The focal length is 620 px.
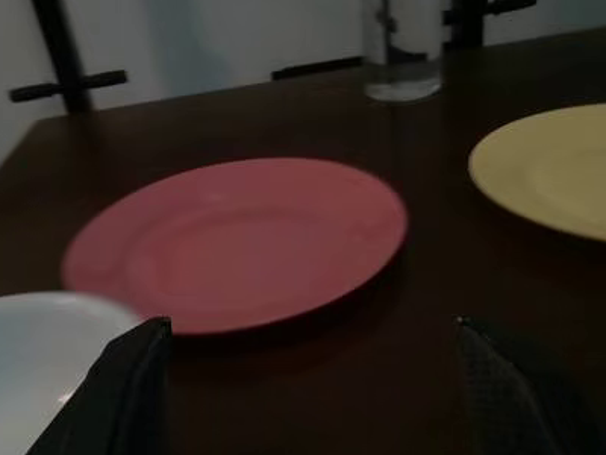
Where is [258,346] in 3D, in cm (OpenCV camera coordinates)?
(-2.1, 5.6, 28.7)

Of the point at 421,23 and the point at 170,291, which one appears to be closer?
the point at 170,291

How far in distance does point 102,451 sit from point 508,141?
408 millimetres

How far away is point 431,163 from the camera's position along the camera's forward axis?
0.45 metres

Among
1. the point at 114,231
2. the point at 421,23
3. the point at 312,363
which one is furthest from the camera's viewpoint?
the point at 421,23

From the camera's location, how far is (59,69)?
3.936 feet

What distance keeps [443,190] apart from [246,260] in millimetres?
141

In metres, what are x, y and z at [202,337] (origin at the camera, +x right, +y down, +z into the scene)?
(-0.050, 0.054, 0.298)

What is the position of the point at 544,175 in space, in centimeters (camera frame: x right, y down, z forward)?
(15.0, -3.2, 40.1)

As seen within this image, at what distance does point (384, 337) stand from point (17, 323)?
0.537 ft

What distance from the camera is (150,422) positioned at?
8.5 centimetres

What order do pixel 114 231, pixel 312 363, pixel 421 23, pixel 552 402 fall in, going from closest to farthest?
pixel 552 402, pixel 312 363, pixel 114 231, pixel 421 23

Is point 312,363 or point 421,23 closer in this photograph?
point 312,363

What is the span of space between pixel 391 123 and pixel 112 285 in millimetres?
289

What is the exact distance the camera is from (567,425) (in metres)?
0.08

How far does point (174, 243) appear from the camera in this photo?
0.38m

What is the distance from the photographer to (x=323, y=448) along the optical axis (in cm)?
23.2

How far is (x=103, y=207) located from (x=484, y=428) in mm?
401

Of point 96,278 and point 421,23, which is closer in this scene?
point 96,278

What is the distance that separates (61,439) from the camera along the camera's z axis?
71 mm

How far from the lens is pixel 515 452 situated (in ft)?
0.28

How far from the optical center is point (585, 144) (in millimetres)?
436

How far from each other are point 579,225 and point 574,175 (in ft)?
0.26
